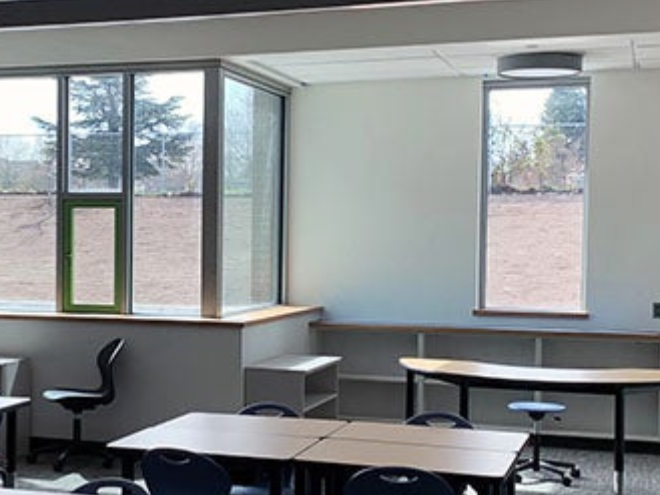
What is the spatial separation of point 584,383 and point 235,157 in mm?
3126

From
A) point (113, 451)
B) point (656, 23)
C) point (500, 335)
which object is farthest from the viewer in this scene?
point (500, 335)

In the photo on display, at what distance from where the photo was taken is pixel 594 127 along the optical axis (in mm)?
9774

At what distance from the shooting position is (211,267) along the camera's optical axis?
28.8 ft

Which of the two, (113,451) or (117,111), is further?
(117,111)

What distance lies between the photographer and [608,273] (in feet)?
32.0

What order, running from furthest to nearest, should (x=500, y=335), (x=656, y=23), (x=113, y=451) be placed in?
1. (x=500, y=335)
2. (x=656, y=23)
3. (x=113, y=451)

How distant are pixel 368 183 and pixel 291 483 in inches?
190

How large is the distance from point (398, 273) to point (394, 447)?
4.92 metres

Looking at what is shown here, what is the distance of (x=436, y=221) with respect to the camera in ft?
33.0

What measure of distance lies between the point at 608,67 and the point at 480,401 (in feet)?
8.98

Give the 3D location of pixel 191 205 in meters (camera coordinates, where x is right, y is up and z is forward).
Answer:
(-1.01, 0.31, 8.96)

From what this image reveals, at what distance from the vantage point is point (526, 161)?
32.8ft

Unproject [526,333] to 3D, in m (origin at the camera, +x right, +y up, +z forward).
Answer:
(1.48, -0.66, 9.60)

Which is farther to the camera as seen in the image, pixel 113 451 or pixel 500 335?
pixel 500 335

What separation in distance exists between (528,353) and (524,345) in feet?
0.23

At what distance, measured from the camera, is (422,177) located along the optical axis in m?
10.1

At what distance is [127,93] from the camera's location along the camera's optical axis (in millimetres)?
9071

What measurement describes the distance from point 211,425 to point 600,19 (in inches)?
153

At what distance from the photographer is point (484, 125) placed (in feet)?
32.8

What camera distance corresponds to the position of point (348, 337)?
10.2 m

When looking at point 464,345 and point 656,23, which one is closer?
point 656,23

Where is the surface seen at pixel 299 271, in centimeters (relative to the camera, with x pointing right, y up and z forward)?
(-26, -20, 1030)
